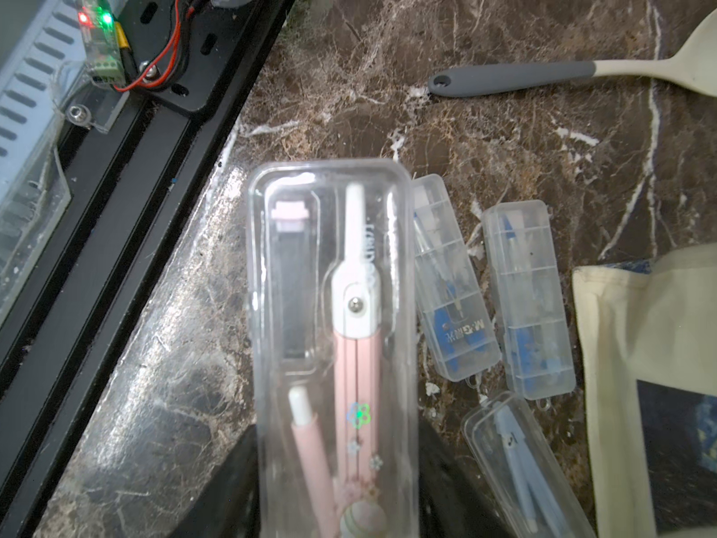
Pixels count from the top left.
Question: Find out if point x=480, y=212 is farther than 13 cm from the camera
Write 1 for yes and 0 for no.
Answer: 1

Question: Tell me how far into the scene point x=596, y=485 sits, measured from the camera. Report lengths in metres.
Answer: Somewhere near 0.220 m.

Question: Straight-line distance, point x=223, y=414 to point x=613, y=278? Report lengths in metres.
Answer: Close to 0.282 m.

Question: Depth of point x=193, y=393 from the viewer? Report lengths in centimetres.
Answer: Around 17.7 cm.

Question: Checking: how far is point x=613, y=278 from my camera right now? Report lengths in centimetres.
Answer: That's 23.1 cm.

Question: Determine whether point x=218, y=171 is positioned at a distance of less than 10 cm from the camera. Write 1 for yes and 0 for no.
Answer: 0

